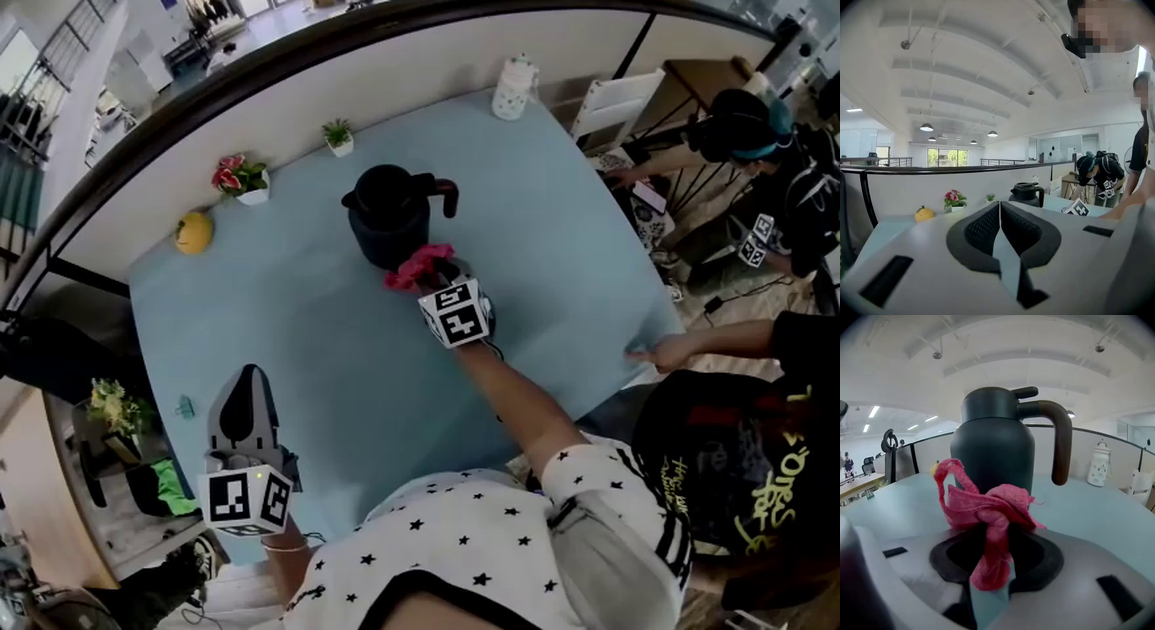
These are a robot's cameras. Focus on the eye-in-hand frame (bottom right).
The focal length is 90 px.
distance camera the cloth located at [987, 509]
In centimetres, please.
Close to 9.4 centimetres.
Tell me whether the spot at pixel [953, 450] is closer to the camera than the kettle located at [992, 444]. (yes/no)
no
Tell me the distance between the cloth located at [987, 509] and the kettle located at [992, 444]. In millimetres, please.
Estimated: 68 millimetres.
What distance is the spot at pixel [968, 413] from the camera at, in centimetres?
10.6 centimetres, roughly.
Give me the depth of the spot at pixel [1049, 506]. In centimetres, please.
Somewhere near 21.1 centimetres.
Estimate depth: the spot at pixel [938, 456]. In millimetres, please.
Depth: 557 millimetres.
